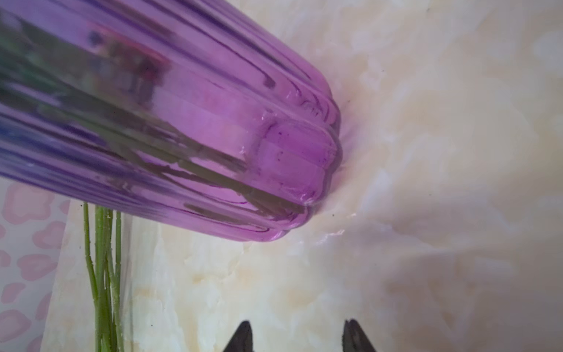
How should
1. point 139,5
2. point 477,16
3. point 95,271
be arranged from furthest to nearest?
point 95,271
point 477,16
point 139,5

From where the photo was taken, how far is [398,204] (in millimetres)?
118

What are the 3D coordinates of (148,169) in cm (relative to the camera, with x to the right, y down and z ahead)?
(-4.1, -0.2, 8.0)

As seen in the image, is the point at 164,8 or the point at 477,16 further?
the point at 477,16

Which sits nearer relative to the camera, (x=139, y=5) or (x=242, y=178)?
(x=139, y=5)

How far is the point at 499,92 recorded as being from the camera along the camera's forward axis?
102 mm

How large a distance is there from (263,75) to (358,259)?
0.093 m

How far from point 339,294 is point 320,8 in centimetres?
18.1

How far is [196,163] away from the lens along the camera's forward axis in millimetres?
85

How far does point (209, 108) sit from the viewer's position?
81 mm

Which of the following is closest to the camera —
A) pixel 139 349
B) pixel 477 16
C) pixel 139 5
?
pixel 139 5

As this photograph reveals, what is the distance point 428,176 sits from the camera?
112mm

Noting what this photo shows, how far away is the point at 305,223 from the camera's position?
0.150 metres

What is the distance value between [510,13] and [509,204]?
7.9 centimetres

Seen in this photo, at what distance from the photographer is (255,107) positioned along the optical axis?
90 millimetres

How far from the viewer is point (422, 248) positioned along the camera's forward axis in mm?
106

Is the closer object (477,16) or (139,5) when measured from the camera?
(139,5)

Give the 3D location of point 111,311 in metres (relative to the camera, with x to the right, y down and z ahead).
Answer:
(-0.189, 0.143, 0.278)

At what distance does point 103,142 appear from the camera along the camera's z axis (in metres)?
0.071

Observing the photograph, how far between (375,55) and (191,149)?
0.120 metres

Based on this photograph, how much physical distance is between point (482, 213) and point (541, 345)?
0.149ft

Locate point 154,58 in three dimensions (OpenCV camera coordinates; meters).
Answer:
(-0.033, -0.029, 0.070)

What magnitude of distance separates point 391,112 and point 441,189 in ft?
0.151
